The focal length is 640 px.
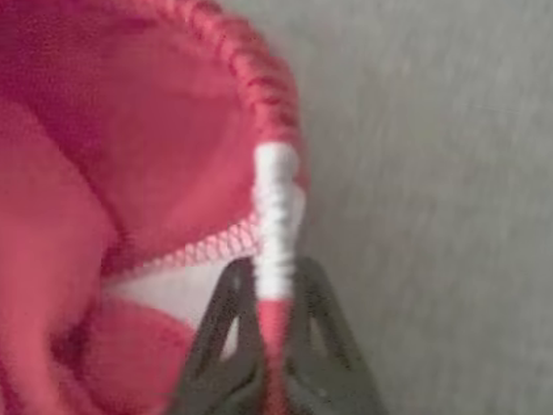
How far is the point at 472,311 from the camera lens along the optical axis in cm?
13.7

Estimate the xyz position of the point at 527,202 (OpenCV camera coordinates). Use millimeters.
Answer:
(58, -1, 148)

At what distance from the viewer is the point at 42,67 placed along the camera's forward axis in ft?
0.472

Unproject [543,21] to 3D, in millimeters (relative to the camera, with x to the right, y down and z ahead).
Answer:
(63, -44, 153)

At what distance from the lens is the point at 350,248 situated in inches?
5.87

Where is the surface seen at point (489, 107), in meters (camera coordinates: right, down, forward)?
(0.051, -0.024, 0.155)

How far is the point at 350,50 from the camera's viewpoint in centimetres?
16.8

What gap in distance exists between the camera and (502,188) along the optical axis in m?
0.150

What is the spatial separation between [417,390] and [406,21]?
0.091 metres

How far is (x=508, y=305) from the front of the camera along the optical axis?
0.136 m

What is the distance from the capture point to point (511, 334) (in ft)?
0.436

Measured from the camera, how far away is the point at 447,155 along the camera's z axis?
0.515 ft

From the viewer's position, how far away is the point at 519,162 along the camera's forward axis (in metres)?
0.152
